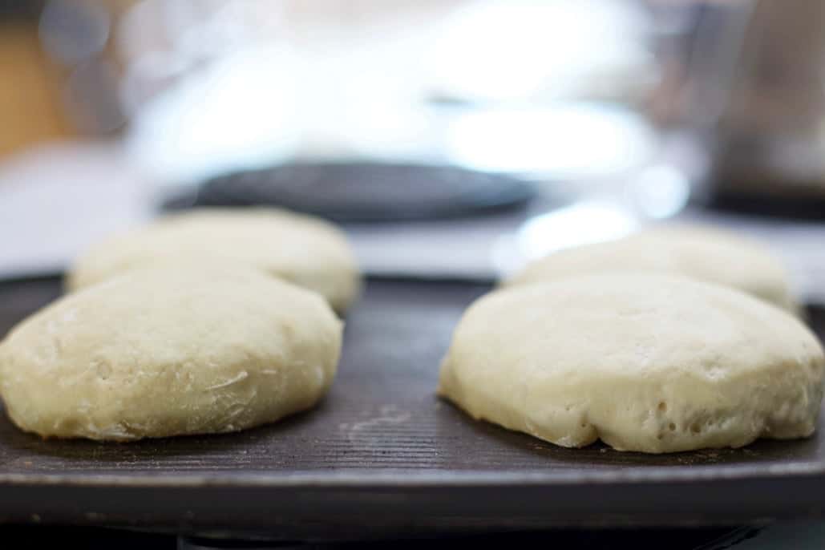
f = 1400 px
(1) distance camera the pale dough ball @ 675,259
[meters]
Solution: 0.451
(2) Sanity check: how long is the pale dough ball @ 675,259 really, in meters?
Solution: 0.090
